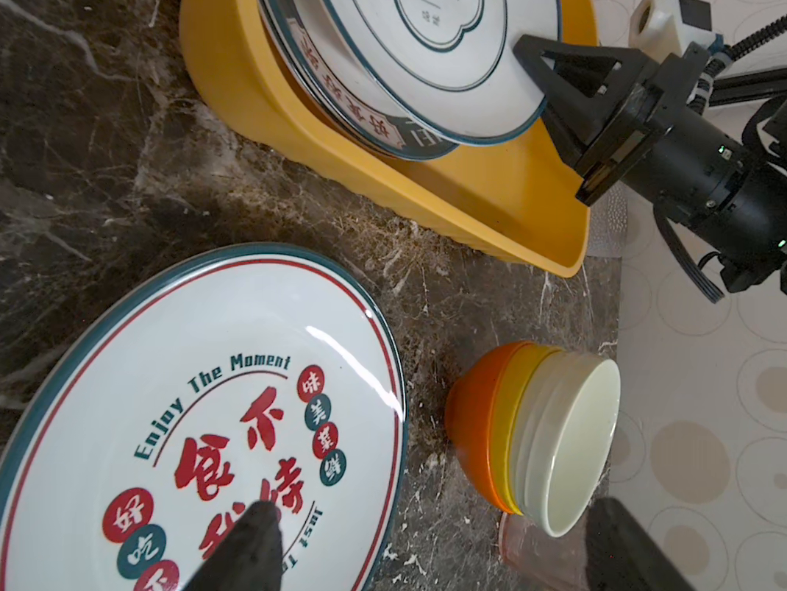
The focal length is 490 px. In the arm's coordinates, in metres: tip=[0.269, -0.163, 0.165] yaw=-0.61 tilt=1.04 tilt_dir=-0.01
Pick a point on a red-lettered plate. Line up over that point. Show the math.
Red-lettered plate: pixel (190, 454)
Going straight down, the gripper lands at: (102, 412)
Offset right in the picture ≈ 0.036 m
Offset up in the picture ≈ -0.025 m
Picture right, in the arm's axes = (cos(yaw), sin(yaw)) = (cos(-0.61), sin(-0.61)) = (0.820, -0.573)
Picture up, in the arm's axes = (-sin(yaw), cos(yaw)) = (0.573, 0.820)
Move = offset right * picture right + offset up * picture up = 0.036 * (0.820, -0.573) + (-0.025) * (0.573, 0.820) = (0.015, -0.041) m
Target = tip + move = (0.269, -0.163) + (0.015, -0.041) = (0.284, -0.204) m
Length of the move = sqrt(0.015^2 + (-0.041)^2) = 0.044 m
Lined up before moving (within 0.02 m)? 0.044 >= 0.02, so no
